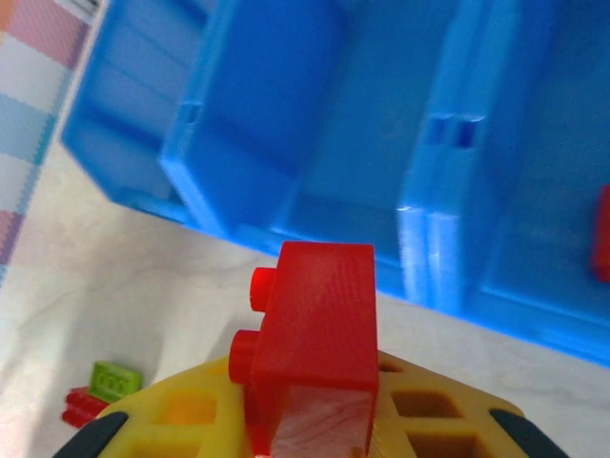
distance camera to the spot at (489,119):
5.4 in
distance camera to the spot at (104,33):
11.8 in
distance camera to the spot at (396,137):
10.7 in
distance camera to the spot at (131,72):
12.7 in
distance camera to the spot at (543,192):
8.5 in
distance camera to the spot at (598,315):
7.4 in
